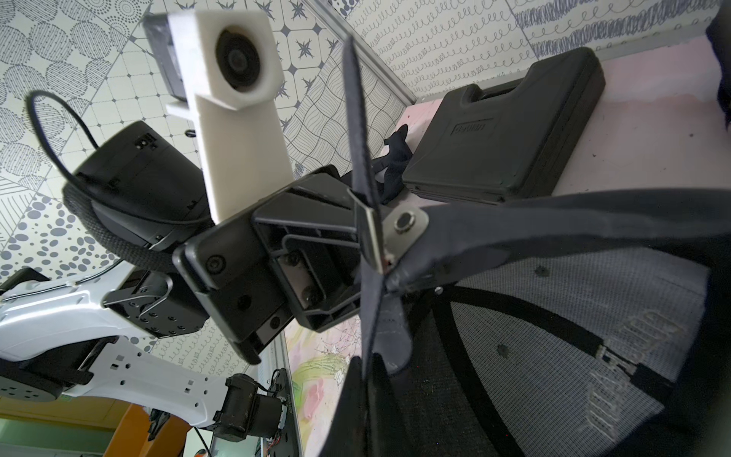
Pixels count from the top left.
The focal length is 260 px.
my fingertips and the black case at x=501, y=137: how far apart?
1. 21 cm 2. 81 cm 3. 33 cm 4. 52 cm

3

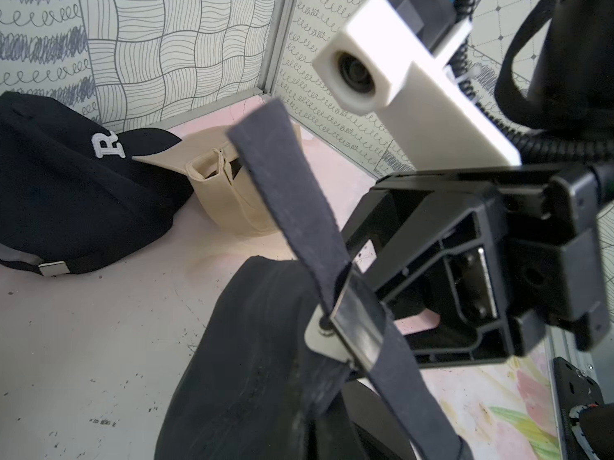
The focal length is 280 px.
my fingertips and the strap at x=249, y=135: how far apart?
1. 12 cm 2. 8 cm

2

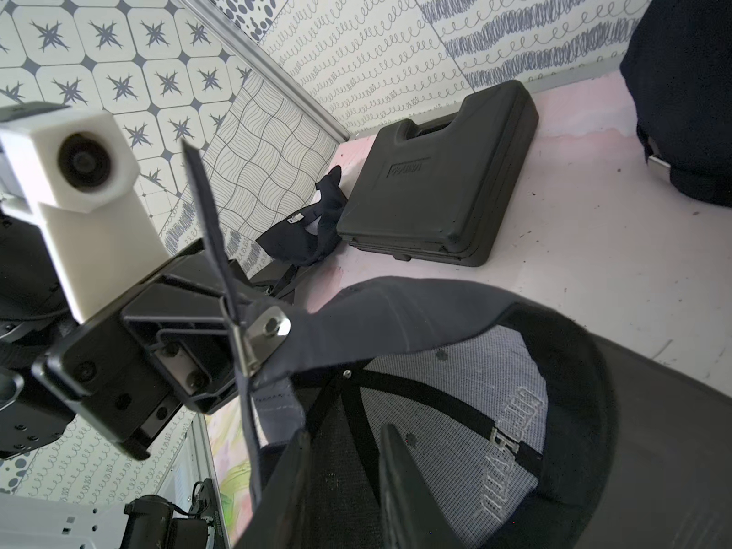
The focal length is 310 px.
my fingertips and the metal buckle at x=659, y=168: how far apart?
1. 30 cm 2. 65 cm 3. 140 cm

1

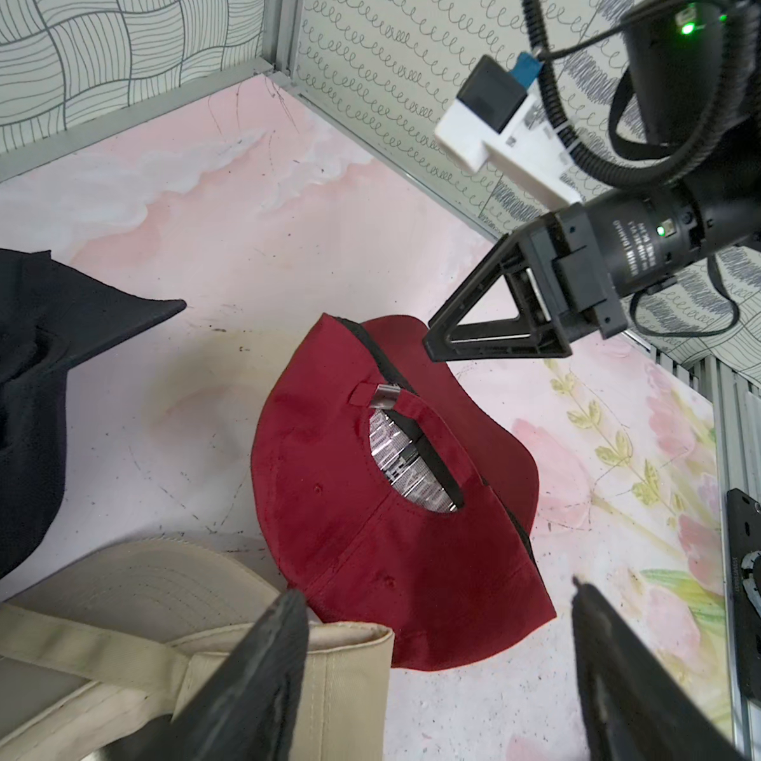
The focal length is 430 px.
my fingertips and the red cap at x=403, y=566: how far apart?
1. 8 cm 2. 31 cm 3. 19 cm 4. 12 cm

3

